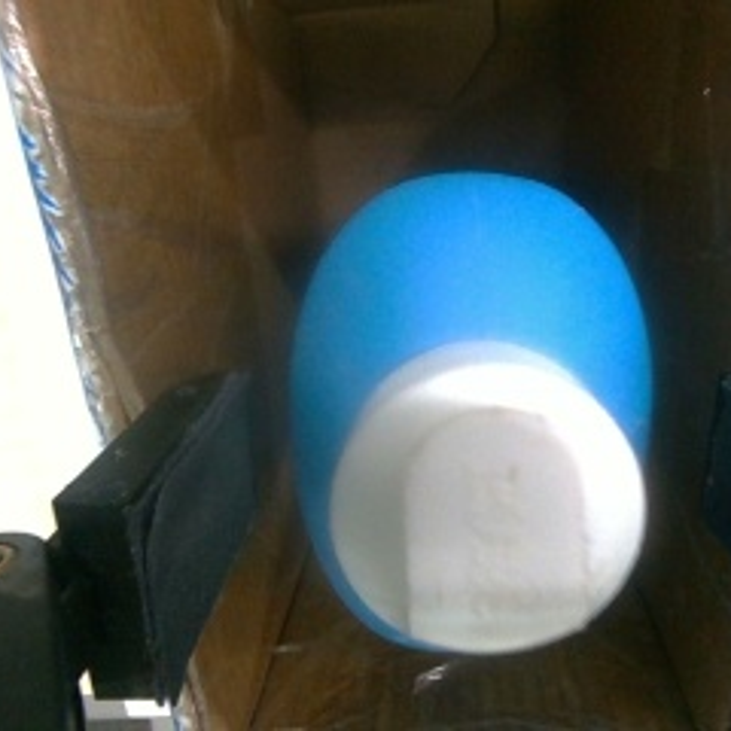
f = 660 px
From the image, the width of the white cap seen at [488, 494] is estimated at 3 cm.
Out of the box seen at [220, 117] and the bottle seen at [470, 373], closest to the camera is the bottle.
